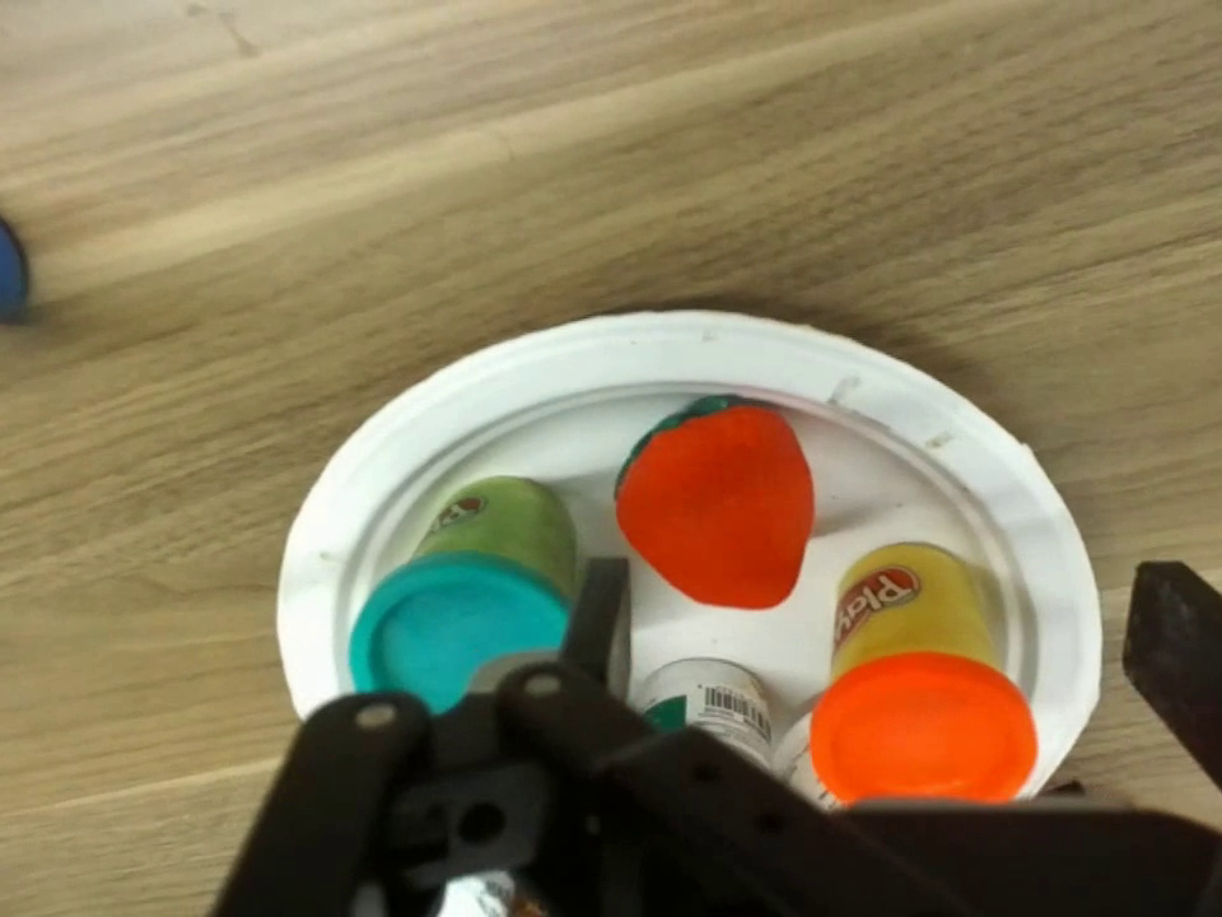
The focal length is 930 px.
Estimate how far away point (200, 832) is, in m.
0.317
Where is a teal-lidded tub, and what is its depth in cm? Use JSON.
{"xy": [448, 624], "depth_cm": 19.8}
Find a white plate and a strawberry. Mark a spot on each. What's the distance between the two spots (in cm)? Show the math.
White plate: pixel (690, 336), depth ~ 20.0 cm
Strawberry: pixel (716, 502), depth ~ 19.9 cm
Gap across the image ~ 3.6 cm
Depth gap = 20.0 - 19.9 = 0.1 cm
Straight-line distance = sqrt(gap across the image**2 + depth gap**2) = sqrt(3.6**2 + 0.1**2) = 3.6 cm
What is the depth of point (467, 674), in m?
0.204
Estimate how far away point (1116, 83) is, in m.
0.194
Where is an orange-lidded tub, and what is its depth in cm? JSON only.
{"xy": [926, 726], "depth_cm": 21.3}
